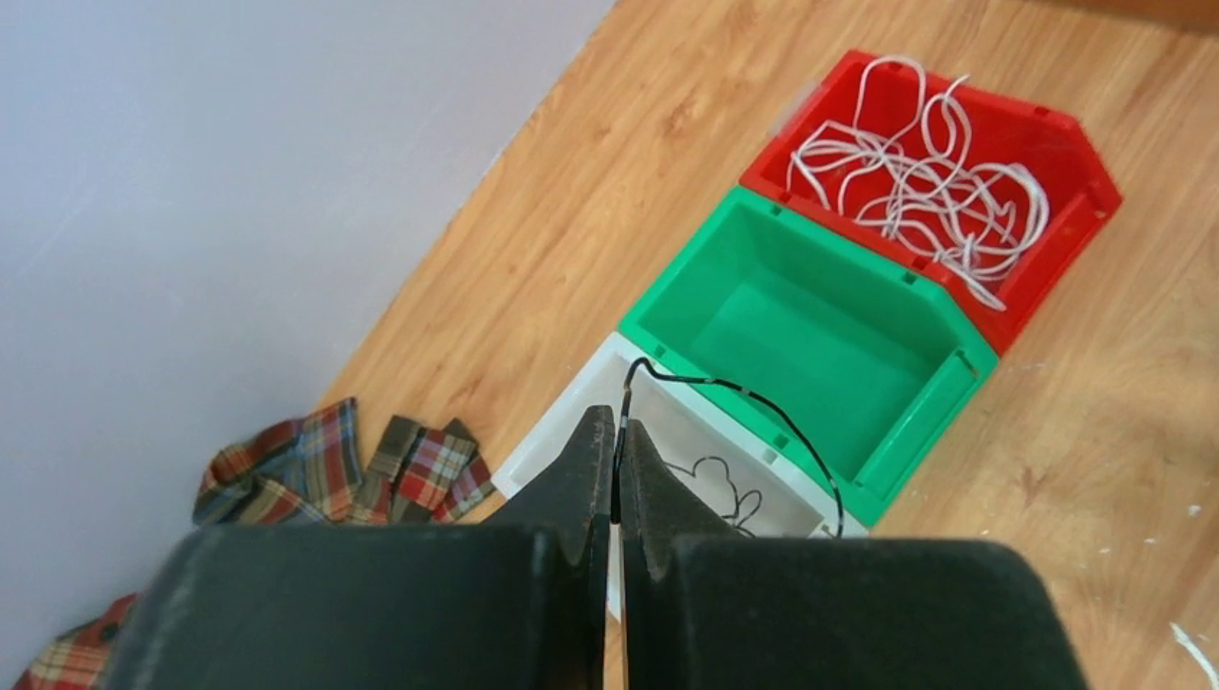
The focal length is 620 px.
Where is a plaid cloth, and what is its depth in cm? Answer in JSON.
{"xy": [285, 477], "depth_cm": 52.6}
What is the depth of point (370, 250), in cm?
53.6
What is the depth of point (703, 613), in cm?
3.2
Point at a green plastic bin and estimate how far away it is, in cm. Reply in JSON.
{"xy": [776, 309], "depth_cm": 43.4}
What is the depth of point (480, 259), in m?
0.556
